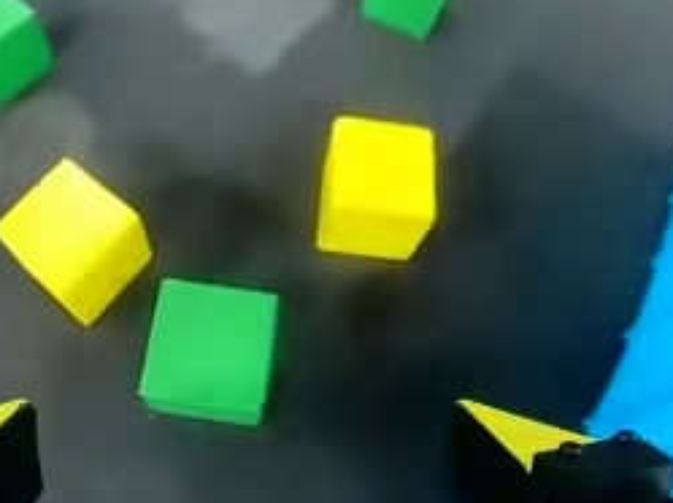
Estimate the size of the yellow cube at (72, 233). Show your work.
Physical size ≈ 3.8 cm
Edges: (30, 191), (124, 285)
Size in pixels = sqrt((124 - 30)^2 + (285 - 191)^2) = 133 px
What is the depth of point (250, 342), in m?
0.13
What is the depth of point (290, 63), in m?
0.21
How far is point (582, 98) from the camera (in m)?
0.21
